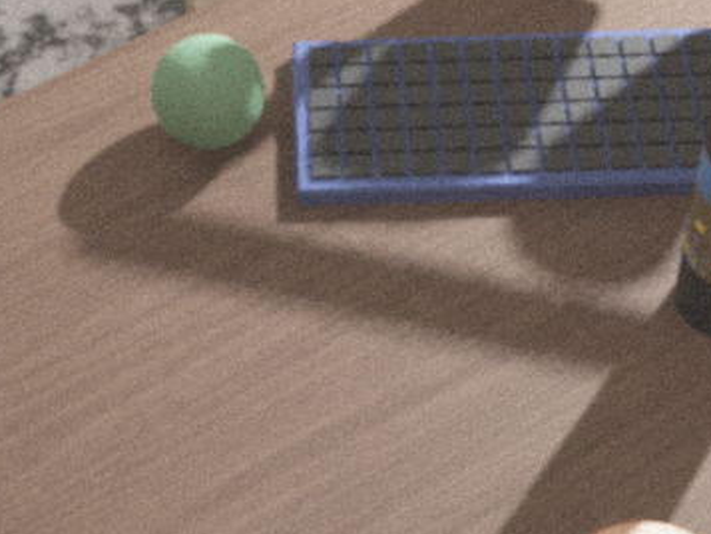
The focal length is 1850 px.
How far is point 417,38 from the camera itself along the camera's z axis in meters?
1.145

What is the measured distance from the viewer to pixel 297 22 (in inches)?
46.32

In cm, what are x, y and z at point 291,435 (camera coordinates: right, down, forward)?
(-3.3, 8.8, 96.1)

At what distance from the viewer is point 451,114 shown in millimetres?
1096

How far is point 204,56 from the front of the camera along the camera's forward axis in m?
1.057

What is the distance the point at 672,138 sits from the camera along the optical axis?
1087mm

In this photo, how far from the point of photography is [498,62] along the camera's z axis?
112.6cm

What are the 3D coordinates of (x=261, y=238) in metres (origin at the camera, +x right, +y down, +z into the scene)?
(-0.053, -0.016, 1.053)

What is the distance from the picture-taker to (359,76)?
1.118 m

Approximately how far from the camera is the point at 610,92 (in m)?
1.108

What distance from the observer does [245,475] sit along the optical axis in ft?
3.096
